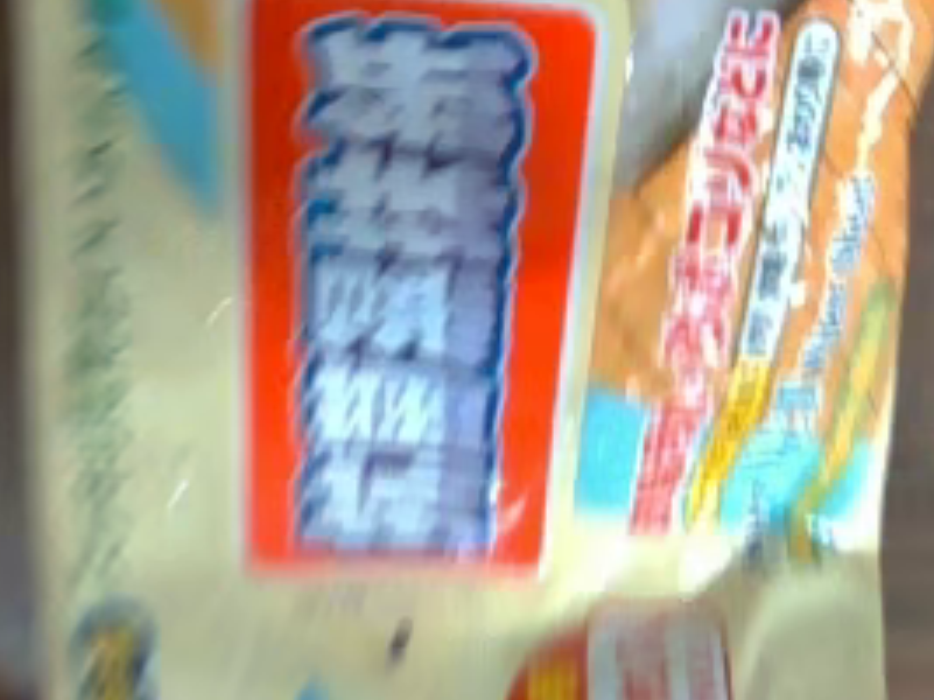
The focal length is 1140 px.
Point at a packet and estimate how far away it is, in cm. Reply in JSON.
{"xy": [470, 85], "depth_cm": 14.5}
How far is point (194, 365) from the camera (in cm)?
15.5
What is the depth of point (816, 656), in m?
0.167
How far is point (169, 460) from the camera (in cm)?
15.8
